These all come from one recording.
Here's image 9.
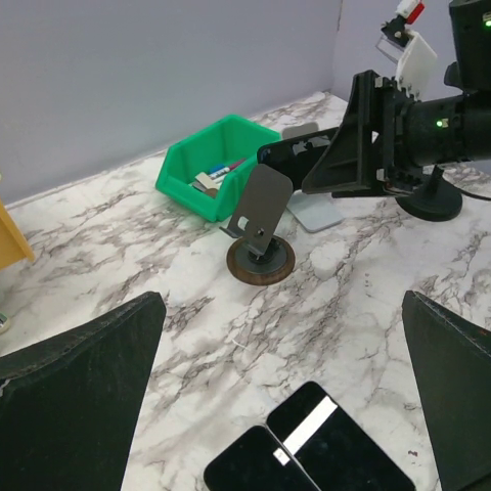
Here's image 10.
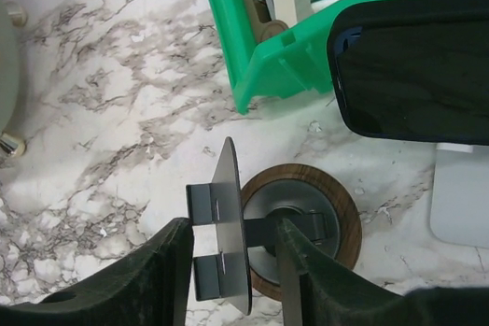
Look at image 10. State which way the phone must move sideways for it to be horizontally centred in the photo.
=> left
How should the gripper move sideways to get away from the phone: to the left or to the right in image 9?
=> left
